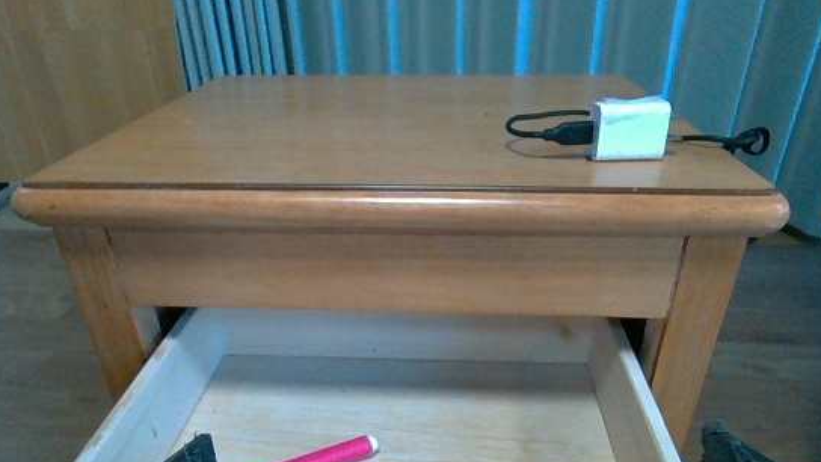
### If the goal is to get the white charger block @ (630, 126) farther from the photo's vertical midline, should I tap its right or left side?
left

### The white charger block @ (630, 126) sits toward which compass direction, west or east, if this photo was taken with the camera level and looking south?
west

